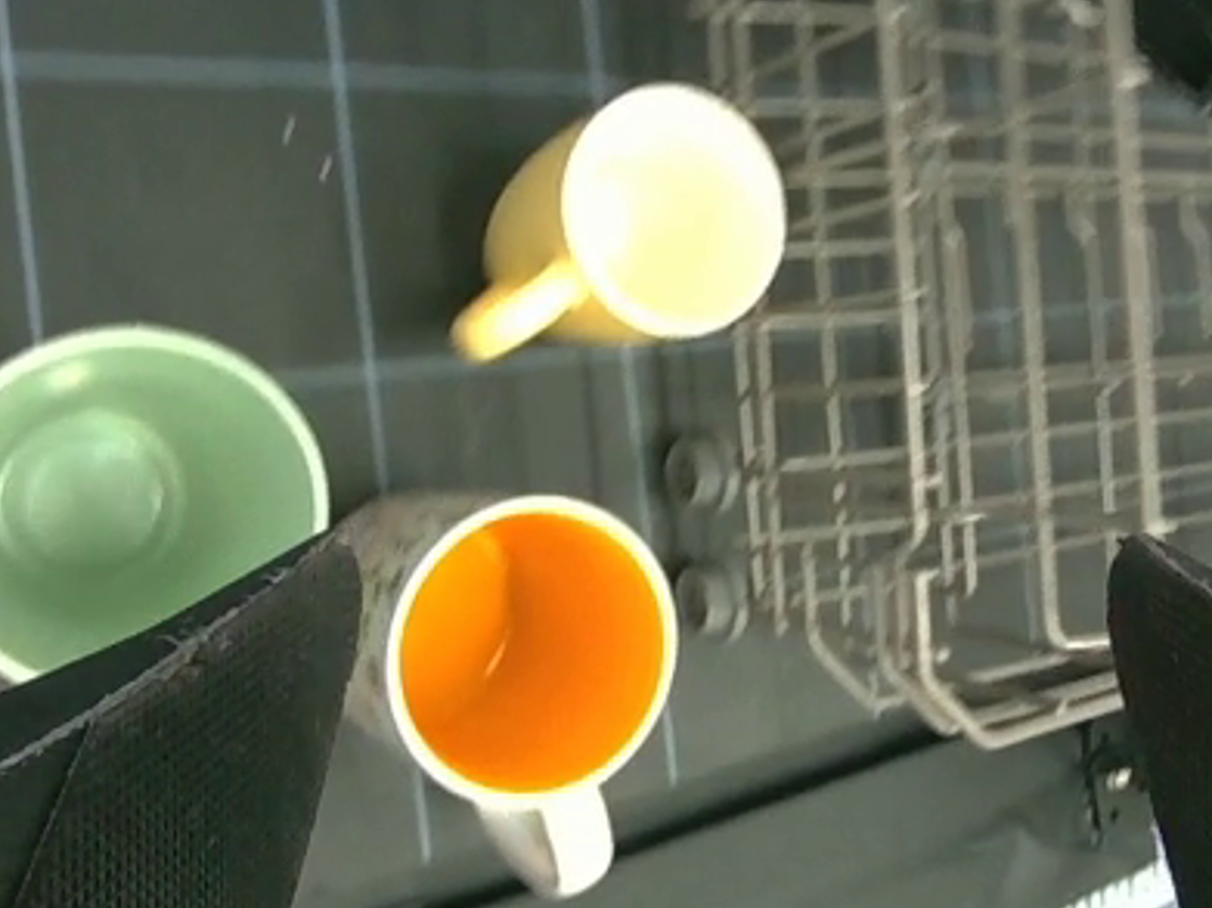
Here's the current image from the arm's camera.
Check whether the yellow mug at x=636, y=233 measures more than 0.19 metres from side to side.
No

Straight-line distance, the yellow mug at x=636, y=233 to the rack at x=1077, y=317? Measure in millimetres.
roughly 325 millimetres

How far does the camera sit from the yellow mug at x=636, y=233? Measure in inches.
Roughly 15.5 inches.

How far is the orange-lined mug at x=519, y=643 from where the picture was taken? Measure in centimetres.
Approximately 44.1 centimetres.

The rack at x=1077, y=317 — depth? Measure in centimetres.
Around 64.4 centimetres.

